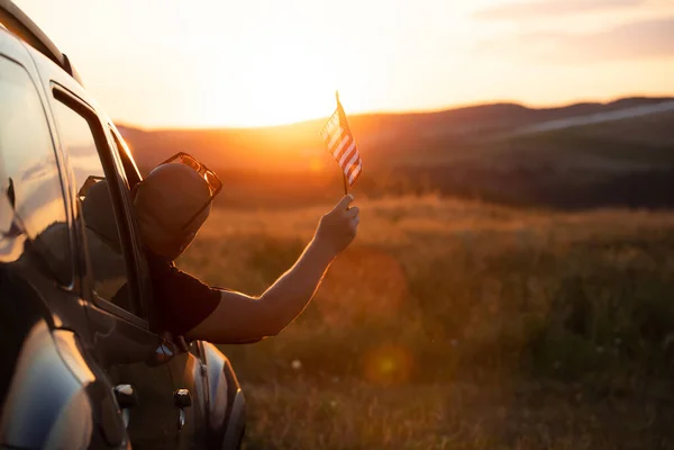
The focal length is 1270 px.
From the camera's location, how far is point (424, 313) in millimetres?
10953

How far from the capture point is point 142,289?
3.32m

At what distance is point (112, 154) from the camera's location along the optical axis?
11.1 feet

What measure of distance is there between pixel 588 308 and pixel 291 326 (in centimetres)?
258

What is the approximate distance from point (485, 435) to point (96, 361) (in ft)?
17.2

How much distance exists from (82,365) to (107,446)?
149mm

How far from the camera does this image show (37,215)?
91.4 inches

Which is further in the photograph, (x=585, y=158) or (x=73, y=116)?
(x=585, y=158)

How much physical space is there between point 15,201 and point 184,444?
1.23m

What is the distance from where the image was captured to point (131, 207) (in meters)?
3.45

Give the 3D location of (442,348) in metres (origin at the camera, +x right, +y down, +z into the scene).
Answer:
(0.82, 0.95, 9.87)

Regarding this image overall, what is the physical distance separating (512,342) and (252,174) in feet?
212

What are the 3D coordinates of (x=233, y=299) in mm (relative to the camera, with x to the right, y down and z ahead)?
(-282, 202, 3443)

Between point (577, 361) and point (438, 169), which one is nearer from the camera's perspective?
point (577, 361)

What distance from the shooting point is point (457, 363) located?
9.66m

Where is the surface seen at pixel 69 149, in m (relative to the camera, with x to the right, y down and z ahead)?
(-0.58, -0.16, 2.76)

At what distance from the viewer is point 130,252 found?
10.9 ft

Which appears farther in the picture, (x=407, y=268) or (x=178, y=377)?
(x=407, y=268)

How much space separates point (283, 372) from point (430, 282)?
9.05 feet

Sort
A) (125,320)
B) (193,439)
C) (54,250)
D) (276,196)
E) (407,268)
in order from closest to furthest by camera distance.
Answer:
(54,250) → (125,320) → (193,439) → (407,268) → (276,196)

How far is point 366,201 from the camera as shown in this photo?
1387 inches

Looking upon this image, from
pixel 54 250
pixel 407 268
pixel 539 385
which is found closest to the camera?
pixel 54 250

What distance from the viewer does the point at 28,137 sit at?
2395mm
